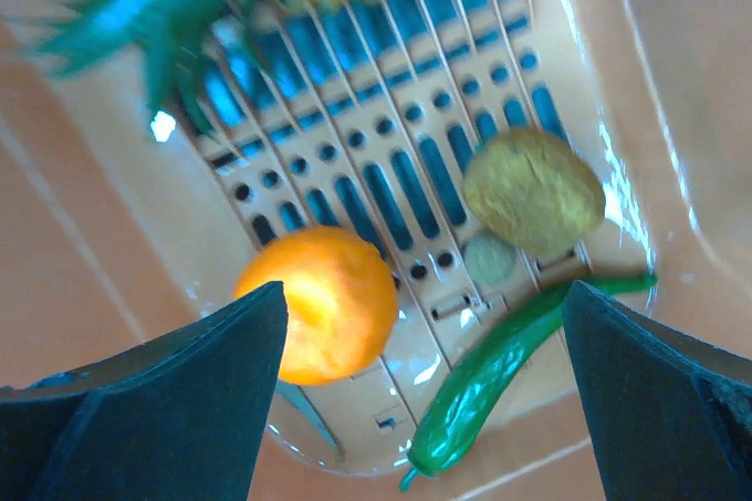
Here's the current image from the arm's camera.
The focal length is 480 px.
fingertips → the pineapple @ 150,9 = 14.4 centimeters
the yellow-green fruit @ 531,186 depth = 21.1 centimeters
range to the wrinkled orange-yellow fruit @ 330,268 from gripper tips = 6.9 centimeters
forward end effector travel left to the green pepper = 1.8 centimeters
